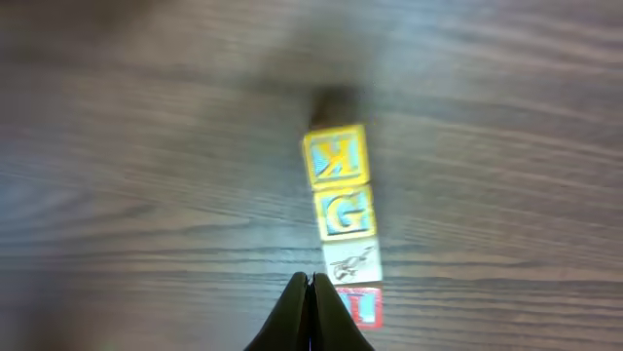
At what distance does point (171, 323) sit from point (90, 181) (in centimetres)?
12.5

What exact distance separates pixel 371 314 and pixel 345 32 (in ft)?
0.534

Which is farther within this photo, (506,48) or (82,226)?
(82,226)

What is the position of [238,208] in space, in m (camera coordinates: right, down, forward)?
(-0.047, 0.022, 0.210)

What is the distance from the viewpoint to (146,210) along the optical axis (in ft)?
0.716

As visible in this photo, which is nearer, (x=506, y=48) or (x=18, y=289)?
(x=506, y=48)

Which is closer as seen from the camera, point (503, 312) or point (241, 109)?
point (241, 109)

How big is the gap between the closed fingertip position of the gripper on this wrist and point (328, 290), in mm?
17

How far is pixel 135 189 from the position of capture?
0.214 metres

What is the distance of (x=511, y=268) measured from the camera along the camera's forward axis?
201mm

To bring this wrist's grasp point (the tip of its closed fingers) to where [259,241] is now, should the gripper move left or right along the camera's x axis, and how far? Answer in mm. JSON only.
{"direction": "left", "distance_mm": 34}

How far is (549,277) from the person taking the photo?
0.657 feet

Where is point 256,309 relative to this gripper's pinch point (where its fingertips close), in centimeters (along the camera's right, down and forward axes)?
(-3.9, 6.6, 14.0)

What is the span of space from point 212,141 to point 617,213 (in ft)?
0.801

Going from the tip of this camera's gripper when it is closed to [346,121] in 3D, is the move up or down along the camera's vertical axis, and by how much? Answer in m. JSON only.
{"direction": "up", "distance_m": 0.066}

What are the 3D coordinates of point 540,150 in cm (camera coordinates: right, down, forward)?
(13.1, -1.3, 17.6)

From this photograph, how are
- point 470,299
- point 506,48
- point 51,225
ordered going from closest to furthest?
1. point 506,48
2. point 470,299
3. point 51,225

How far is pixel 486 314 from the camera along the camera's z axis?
214 millimetres

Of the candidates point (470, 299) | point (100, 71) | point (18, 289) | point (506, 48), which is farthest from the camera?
point (18, 289)

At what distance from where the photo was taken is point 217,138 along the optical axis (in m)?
0.196

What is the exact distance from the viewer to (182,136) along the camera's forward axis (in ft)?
0.649

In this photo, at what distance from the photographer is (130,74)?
0.620ft

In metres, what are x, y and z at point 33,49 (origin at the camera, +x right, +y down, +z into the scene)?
(-0.168, -0.076, 0.191)

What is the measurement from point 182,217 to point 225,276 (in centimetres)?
5.3

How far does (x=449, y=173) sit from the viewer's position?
0.186 meters

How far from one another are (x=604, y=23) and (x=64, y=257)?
0.370 meters

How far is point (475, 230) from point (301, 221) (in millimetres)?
110
